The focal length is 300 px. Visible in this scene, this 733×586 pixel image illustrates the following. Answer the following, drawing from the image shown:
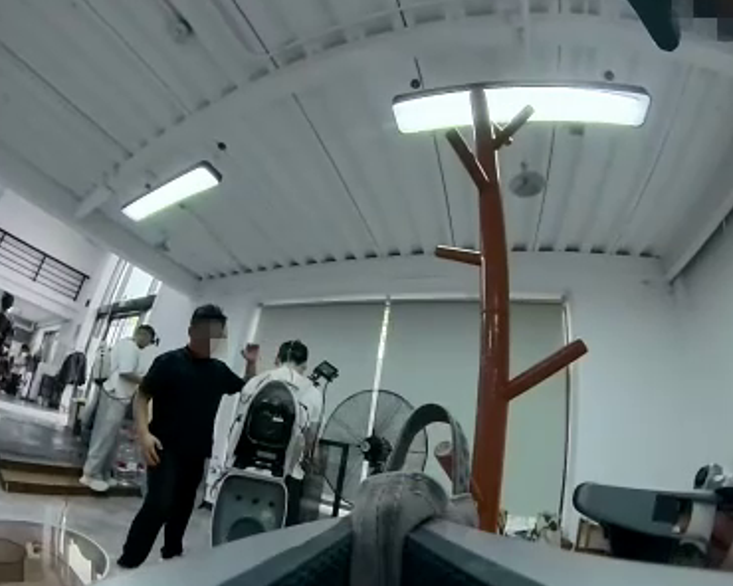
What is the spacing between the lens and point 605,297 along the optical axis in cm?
228.3

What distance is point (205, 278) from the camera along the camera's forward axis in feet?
13.135

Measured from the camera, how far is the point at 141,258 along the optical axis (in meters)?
3.246

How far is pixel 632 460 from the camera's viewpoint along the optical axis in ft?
5.328

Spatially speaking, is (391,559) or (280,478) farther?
(280,478)

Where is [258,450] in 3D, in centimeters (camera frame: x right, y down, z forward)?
(-52.5, 72.4, 123.3)

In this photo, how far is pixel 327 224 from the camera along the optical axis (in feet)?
9.251

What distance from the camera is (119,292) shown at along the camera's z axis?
470.7 cm

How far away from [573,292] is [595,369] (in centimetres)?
71.4

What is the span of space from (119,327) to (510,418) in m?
5.988

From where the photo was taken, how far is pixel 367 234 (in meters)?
2.877

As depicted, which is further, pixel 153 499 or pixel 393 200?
pixel 393 200

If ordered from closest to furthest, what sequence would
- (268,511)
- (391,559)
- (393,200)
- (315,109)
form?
(391,559) < (268,511) < (315,109) < (393,200)

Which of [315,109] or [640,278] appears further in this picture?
[640,278]

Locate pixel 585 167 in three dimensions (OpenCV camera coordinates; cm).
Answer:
(143.0, -92.1, 176.4)

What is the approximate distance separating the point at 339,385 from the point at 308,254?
1.447 m

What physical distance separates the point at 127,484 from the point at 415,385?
3.343 m

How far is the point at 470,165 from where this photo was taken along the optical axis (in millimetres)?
402

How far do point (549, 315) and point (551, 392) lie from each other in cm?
72.1

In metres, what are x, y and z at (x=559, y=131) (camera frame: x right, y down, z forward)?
(1.135, -1.040, 1.617)

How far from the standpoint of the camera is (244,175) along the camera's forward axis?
92.76 inches

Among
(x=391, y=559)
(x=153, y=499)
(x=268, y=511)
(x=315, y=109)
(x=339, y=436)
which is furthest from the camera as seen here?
(x=339, y=436)

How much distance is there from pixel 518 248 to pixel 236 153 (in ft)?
8.072
